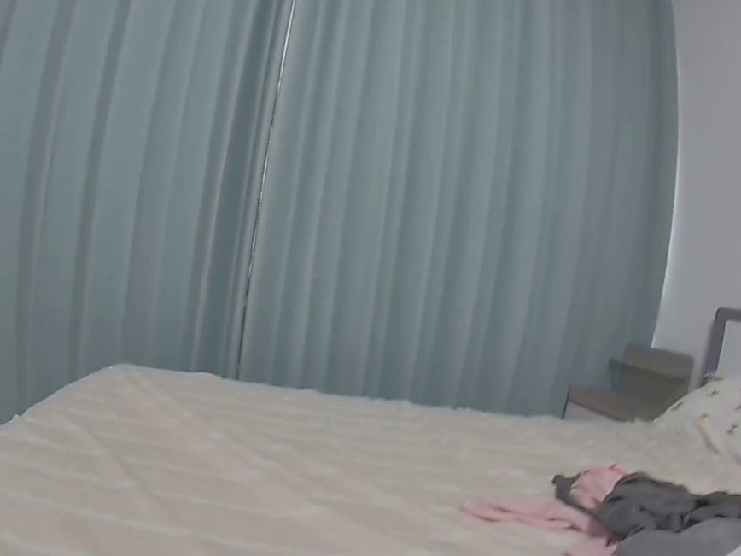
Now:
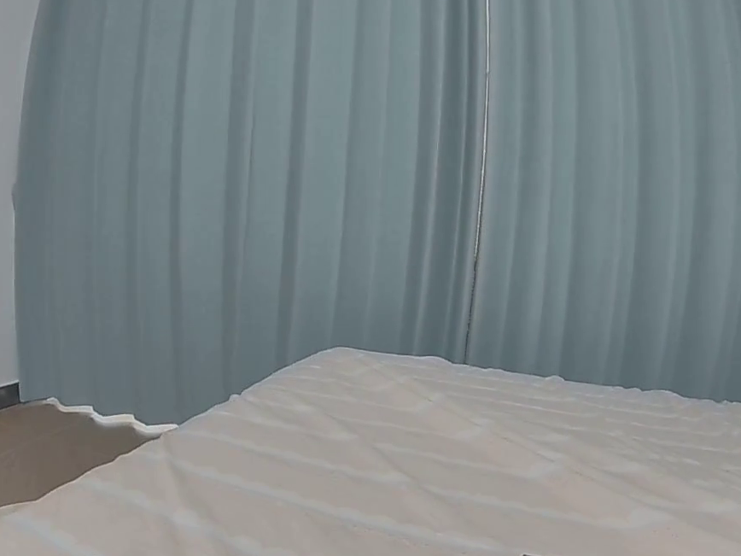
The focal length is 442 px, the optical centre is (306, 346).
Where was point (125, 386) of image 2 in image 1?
out of view
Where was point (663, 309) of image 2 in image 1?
[415, 328]
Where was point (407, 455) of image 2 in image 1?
[145, 465]
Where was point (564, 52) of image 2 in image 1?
[347, 101]
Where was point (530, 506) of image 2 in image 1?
[227, 503]
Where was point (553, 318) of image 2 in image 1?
[317, 335]
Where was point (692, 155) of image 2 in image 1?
[451, 198]
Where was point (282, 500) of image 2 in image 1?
[39, 504]
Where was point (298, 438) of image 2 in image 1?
[60, 454]
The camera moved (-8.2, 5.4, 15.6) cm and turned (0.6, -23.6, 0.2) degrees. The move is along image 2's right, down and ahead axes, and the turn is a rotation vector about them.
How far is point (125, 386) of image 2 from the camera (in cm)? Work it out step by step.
In image 1: out of view, so can't triangulate
Depth ~ 153.3 cm
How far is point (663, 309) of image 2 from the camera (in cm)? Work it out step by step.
In image 1: (415, 328)
Lens distortion: too large to triangulate
Depth ~ 101.2 cm
